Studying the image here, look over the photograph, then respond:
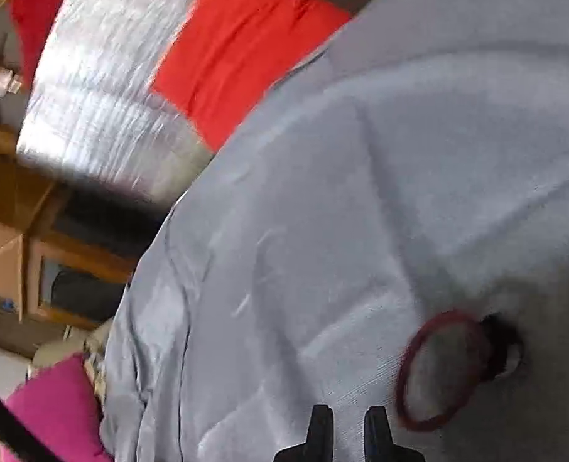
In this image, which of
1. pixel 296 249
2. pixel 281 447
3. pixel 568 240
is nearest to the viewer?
pixel 568 240

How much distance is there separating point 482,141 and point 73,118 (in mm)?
1054

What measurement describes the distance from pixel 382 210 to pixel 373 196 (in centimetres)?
2.0

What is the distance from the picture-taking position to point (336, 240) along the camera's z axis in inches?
11.34

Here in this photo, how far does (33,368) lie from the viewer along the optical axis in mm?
1029

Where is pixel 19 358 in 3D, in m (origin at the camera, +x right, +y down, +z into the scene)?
(-3.241, 1.264, 3.657)

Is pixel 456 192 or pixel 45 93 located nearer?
pixel 456 192

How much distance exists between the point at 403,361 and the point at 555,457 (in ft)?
0.31

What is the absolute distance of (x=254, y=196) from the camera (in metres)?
0.53

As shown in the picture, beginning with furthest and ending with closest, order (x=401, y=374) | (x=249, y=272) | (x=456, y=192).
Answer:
(x=249, y=272)
(x=456, y=192)
(x=401, y=374)

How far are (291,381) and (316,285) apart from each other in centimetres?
7.4

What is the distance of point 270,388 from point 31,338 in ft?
15.72

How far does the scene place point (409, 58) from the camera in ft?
0.97

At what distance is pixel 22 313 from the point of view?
1144 mm

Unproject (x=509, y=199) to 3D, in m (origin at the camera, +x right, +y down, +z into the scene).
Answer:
(0.109, -0.020, 0.167)

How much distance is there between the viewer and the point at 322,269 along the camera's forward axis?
0.29m

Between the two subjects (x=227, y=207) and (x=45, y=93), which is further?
(x=45, y=93)

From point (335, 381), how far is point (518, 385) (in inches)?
4.74

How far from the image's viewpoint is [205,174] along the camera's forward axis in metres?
0.74

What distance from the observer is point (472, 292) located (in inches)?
6.47

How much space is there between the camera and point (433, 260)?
0.641ft

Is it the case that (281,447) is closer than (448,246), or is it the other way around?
(448,246)

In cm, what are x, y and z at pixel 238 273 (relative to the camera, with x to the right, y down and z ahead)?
(-5.5, 5.0, 46.0)
